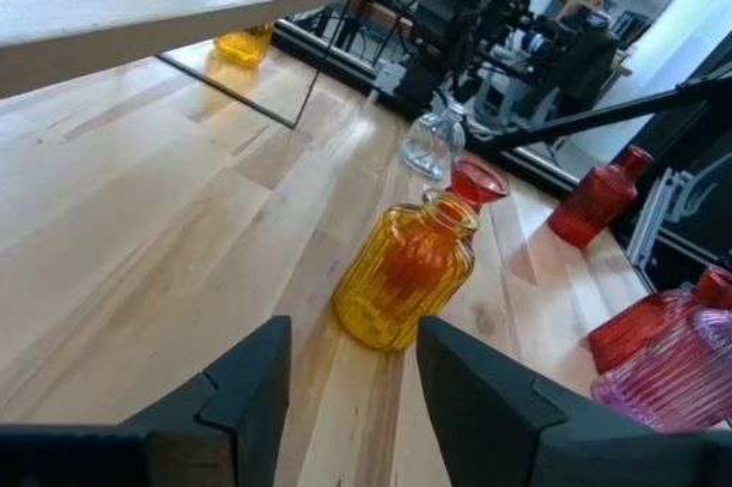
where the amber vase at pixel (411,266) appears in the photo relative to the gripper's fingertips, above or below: above
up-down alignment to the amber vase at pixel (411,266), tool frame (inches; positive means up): -1.4
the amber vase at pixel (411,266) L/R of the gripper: right
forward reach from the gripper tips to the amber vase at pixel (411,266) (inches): 5.4
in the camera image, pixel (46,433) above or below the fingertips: below
